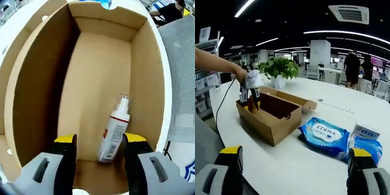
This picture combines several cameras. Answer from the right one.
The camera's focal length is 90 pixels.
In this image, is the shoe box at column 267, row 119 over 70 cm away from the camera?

No

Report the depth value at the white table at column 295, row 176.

17.8 cm

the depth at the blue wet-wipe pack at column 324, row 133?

28.8 cm

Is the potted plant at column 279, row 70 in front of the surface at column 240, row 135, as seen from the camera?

No

